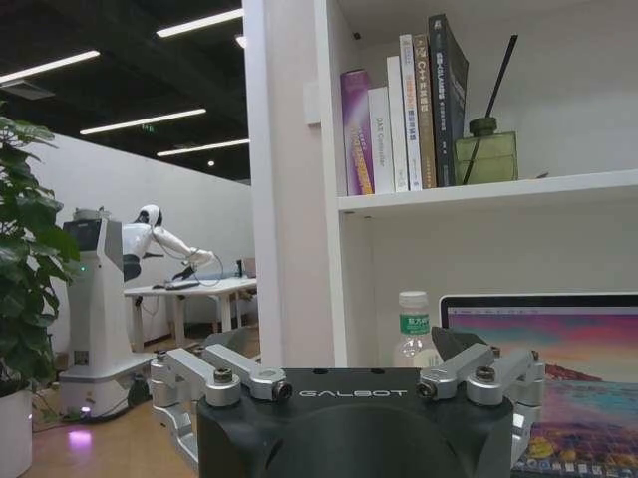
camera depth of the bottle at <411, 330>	54.5 centimetres
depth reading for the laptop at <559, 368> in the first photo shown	39.0 centimetres
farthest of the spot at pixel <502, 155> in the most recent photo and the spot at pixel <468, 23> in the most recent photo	The spot at pixel <468, 23> in the most recent photo
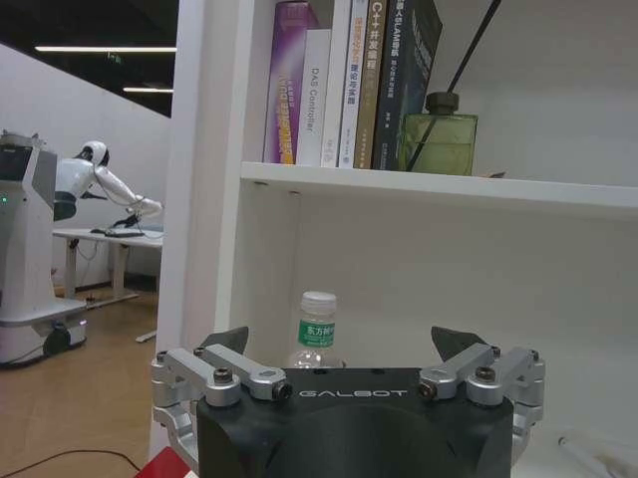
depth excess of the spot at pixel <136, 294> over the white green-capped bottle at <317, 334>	349.4 centimetres
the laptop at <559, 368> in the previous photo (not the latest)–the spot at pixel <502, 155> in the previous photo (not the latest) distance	33.2 centimetres
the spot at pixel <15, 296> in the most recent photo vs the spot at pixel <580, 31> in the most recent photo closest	The spot at pixel <580, 31> in the most recent photo
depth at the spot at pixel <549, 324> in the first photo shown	39.0 centimetres
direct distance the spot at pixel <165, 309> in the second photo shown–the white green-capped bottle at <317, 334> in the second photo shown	40.9 centimetres
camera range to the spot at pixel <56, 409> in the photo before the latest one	257.4 centimetres
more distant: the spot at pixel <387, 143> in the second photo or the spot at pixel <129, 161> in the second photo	The spot at pixel <129, 161> in the second photo
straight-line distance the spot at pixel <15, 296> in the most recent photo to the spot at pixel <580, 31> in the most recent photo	273.7 centimetres
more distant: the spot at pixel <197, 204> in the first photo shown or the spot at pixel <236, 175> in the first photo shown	The spot at pixel <236, 175> in the first photo shown
